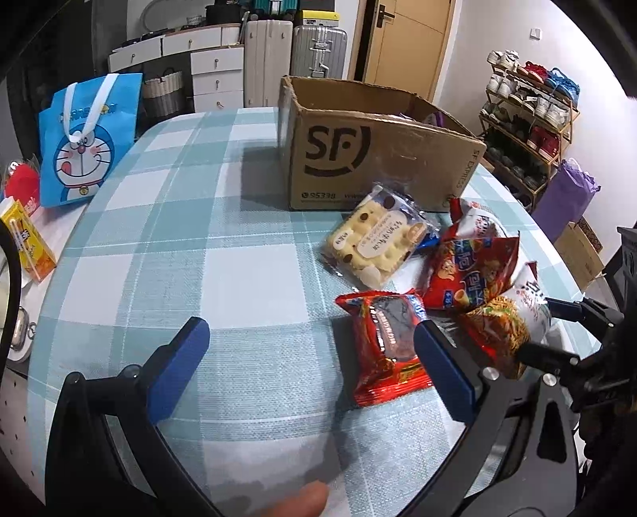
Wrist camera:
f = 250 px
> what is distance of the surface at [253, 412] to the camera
15.0 centimeters
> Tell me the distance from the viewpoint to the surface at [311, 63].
157.0 centimeters
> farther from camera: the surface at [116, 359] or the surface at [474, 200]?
The surface at [474, 200]
